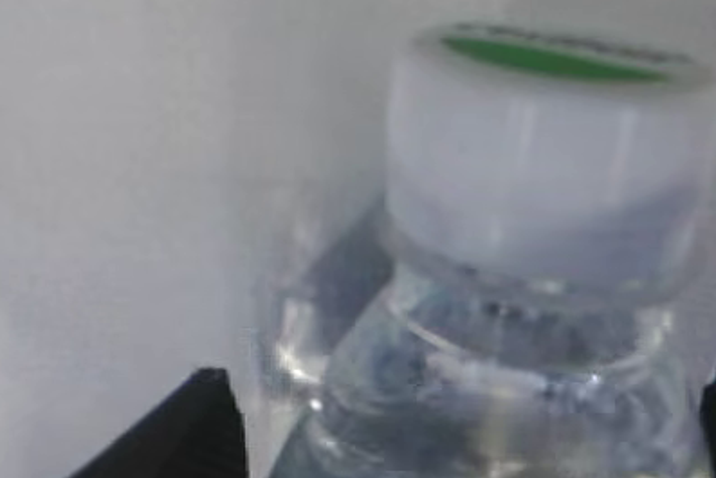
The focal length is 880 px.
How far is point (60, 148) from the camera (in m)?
0.117
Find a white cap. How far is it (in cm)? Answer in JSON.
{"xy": [543, 168], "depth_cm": 10.3}
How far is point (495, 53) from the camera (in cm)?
10.8
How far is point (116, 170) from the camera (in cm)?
11.8
